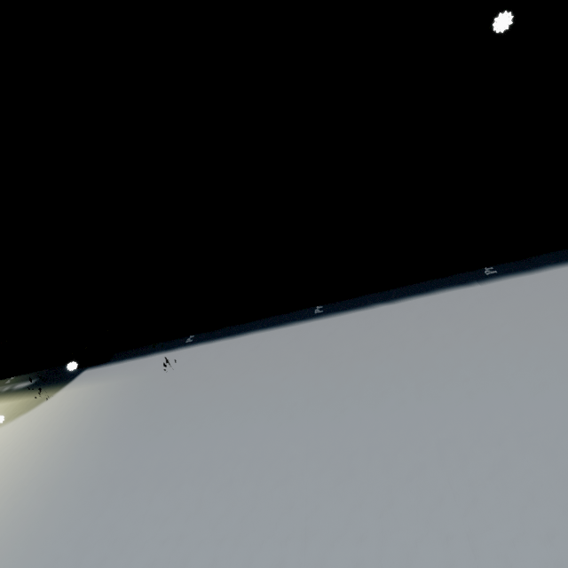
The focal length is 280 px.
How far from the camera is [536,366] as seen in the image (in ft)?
9.36

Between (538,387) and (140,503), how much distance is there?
4.31 m

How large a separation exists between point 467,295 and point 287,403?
284 centimetres

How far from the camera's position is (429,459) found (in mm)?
2551

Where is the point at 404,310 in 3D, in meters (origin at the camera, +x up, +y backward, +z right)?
(-0.38, -4.09, 1.73)

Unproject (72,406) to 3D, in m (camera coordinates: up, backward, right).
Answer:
(-2.20, -5.11, -3.81)

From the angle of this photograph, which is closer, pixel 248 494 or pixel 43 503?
pixel 248 494

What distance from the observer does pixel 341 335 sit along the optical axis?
163 inches

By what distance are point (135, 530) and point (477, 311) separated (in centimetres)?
466

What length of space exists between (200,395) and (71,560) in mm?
2002

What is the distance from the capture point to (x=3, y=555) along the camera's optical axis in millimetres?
3285

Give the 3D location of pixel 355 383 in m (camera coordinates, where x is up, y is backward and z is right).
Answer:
(-1.21, -3.43, 0.86)

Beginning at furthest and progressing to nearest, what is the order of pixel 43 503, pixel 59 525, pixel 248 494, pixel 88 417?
pixel 88 417 → pixel 43 503 → pixel 59 525 → pixel 248 494

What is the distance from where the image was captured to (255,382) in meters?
4.01

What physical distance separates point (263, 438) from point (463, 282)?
137 inches

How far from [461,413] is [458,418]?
67 mm

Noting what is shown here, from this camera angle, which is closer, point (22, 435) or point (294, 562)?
point (294, 562)

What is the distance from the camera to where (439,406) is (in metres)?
2.89

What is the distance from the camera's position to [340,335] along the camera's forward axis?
164 inches

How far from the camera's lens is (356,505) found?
8.12 feet

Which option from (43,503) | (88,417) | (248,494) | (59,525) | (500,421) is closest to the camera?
(500,421)

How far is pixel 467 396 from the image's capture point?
287 centimetres
